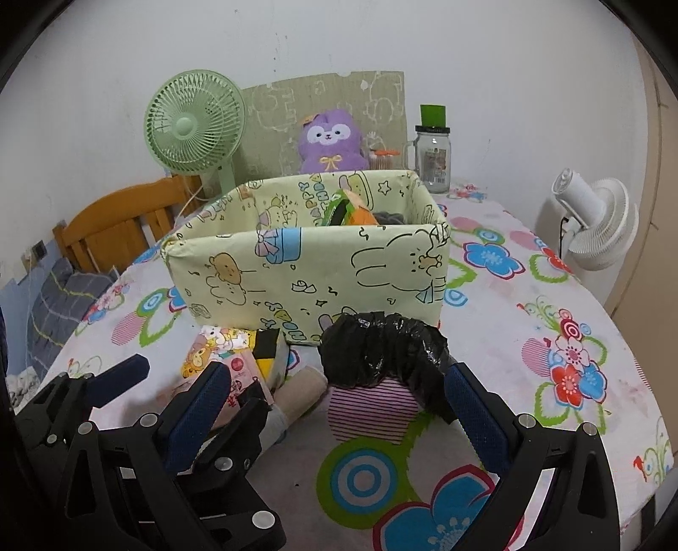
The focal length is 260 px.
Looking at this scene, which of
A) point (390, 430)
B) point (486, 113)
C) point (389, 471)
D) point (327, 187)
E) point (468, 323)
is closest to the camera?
point (389, 471)

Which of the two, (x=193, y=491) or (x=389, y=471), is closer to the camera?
(x=193, y=491)

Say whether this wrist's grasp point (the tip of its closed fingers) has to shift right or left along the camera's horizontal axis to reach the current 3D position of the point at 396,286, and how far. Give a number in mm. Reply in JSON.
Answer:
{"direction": "right", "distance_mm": 34}

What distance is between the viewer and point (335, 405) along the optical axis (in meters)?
0.16

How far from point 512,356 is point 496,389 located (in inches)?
1.44

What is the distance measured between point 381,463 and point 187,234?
8.31 inches

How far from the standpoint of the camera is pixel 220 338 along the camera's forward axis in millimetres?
185

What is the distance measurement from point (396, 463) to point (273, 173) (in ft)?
2.16

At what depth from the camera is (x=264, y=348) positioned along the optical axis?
0.17 m

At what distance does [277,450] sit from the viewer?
0.13 meters

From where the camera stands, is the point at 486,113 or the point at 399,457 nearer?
the point at 399,457

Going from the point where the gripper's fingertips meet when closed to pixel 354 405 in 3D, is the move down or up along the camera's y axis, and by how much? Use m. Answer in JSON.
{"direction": "down", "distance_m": 0.037}

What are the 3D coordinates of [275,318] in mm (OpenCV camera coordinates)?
(-43, 20, 179)

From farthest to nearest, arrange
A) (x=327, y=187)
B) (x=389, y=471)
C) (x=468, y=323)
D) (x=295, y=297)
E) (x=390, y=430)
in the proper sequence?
(x=327, y=187)
(x=468, y=323)
(x=295, y=297)
(x=390, y=430)
(x=389, y=471)

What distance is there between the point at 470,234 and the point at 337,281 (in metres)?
0.27

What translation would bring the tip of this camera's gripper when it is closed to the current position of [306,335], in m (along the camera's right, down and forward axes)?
(-0.023, -0.004, 0.058)

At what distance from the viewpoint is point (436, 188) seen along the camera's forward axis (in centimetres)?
47.1

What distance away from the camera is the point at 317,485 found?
0.12 meters

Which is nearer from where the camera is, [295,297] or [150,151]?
[295,297]

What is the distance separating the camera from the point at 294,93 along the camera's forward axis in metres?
0.48

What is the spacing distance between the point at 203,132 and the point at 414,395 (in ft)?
1.60

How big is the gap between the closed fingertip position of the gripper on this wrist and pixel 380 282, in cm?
5.2

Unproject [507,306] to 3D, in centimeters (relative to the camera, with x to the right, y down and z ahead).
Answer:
(16.0, 1.5, 20.8)

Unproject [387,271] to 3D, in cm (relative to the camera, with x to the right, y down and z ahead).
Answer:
(2.8, -1.1, 14.4)

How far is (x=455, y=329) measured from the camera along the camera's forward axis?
0.644ft

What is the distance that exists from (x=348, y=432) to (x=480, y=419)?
9.0 centimetres

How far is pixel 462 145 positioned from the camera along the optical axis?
52.8 cm
